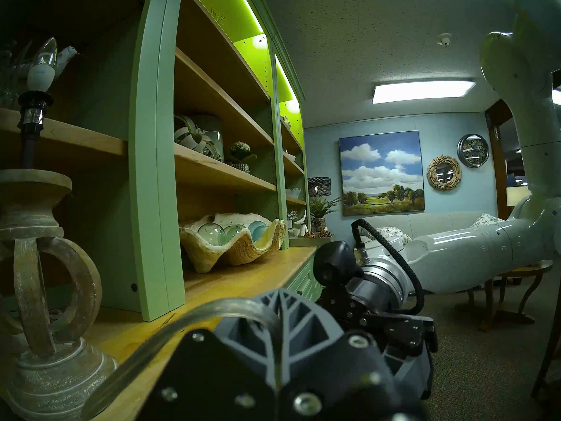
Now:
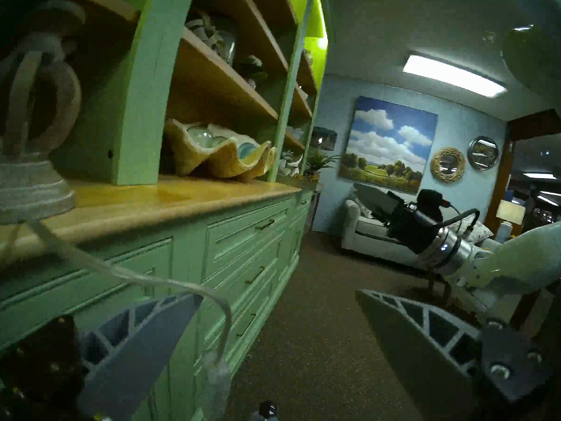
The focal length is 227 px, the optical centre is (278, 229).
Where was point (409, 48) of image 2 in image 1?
[372, 81]
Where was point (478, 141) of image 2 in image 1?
[464, 140]
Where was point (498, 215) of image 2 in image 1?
[508, 203]
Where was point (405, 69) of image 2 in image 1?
[374, 101]
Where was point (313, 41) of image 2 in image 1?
[284, 105]
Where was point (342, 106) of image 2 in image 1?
[327, 153]
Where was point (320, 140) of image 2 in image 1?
[316, 188]
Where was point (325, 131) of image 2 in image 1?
[319, 180]
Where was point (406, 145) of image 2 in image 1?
[398, 169]
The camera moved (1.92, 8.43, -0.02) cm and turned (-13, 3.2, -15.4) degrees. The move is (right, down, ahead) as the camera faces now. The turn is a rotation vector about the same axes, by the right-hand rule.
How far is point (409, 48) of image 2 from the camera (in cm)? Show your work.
Match in image 1: (372, 81)
Lens distortion: too large to triangulate
Depth by eye ~ 201.9 cm
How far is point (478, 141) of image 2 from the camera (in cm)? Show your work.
Match in image 1: (464, 140)
Lens distortion: too large to triangulate
Depth by eye ~ 276.9 cm
